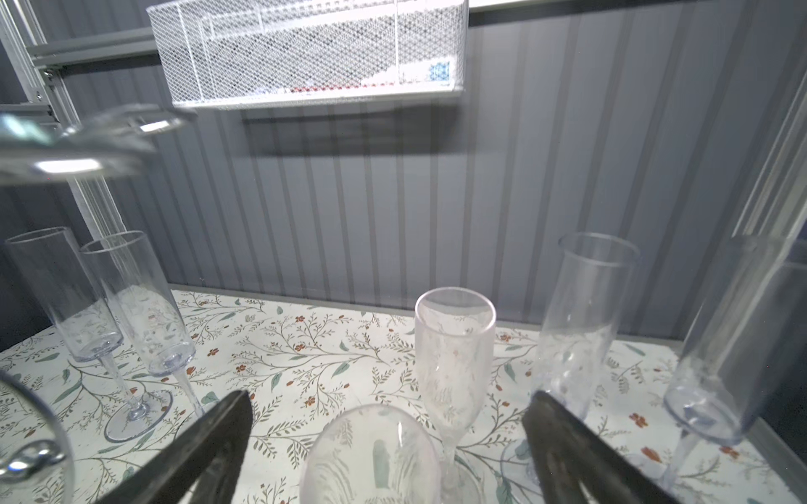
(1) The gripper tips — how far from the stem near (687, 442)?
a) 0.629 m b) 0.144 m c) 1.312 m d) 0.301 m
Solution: d) 0.301 m
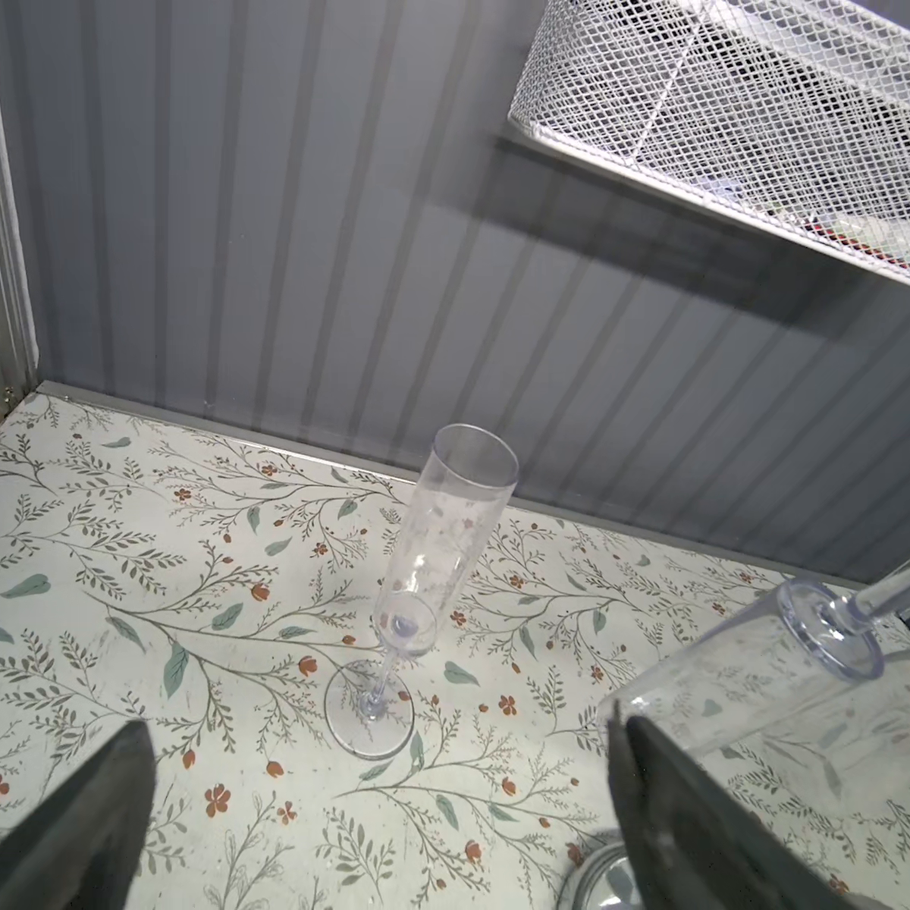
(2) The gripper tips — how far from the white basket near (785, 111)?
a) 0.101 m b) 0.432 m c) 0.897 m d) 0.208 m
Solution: b) 0.432 m
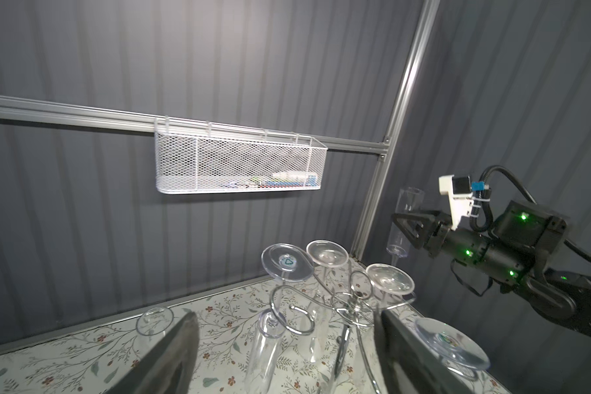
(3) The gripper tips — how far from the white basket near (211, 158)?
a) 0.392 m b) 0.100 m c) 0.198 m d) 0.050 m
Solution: a) 0.392 m
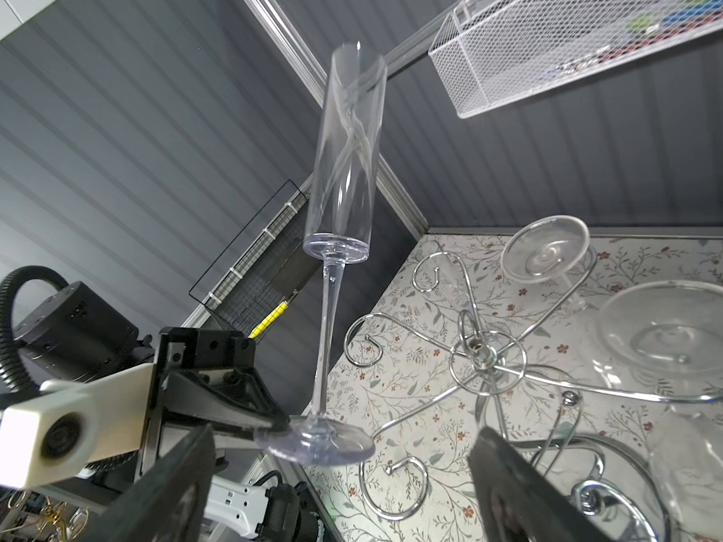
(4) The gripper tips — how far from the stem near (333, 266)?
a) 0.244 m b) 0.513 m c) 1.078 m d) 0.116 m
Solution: d) 0.116 m
